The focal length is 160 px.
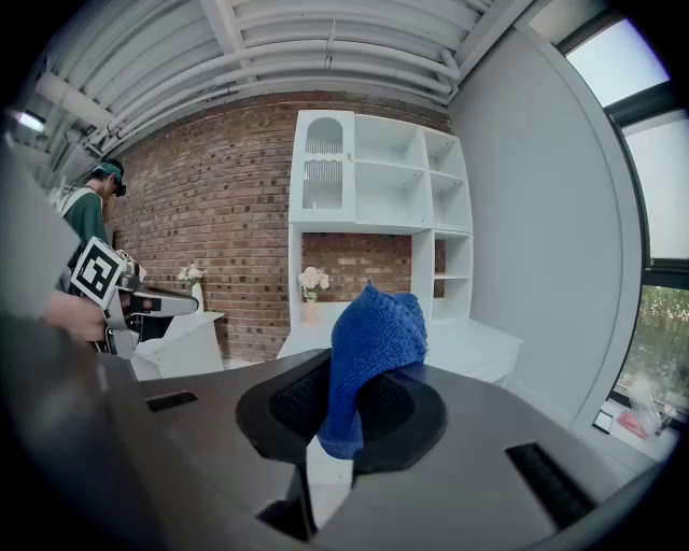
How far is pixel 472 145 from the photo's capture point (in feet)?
2.283

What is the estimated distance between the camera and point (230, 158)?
0.933 m

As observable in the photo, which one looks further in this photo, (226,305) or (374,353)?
(226,305)

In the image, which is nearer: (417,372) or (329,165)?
(417,372)

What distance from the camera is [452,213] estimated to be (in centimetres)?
91.5

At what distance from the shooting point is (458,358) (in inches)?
19.13

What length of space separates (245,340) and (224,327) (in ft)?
0.637

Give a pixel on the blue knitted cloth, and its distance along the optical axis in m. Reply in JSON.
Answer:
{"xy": [371, 345], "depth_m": 0.076}

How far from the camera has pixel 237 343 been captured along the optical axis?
40.21 inches

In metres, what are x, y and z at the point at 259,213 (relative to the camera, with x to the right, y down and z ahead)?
(-0.581, -0.387, 0.987)

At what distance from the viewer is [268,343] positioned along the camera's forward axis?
3.410ft

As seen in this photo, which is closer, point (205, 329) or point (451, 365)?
point (451, 365)

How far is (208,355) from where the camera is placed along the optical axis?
0.786 meters

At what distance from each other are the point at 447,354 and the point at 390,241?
30.24 inches

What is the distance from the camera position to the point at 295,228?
0.784 m

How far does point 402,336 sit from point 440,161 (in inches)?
53.41

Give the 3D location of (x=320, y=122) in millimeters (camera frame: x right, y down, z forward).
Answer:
(-139, -787, 677)

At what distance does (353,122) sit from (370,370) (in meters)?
1.045
